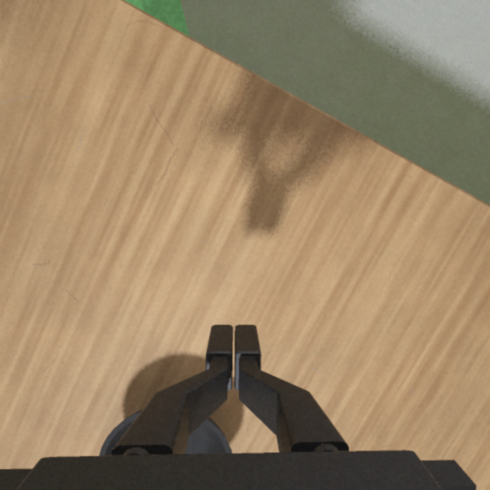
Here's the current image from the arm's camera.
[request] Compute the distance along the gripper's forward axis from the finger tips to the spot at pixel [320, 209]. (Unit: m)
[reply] The approach-axis offset between the TCP and the spot at pixel [320, 209] is 0.05 metres.
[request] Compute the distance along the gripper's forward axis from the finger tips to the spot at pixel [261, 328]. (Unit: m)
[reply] The approach-axis offset between the TCP and the spot at pixel [261, 328] is 0.05 metres.
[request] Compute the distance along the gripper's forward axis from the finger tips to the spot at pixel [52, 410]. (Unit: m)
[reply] The approach-axis offset between the TCP and the spot at pixel [52, 410] is 0.05 metres.
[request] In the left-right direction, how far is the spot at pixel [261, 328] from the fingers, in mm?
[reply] Taken left-right from the claw, the spot at pixel [261, 328] is located 17 millimetres right.
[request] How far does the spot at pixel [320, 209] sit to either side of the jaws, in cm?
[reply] To line the gripper up with the spot at pixel [320, 209], it needs to move 5 centimetres right.
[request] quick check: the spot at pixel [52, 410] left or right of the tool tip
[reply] With respect to the fingers, the spot at pixel [52, 410] is located on the left.
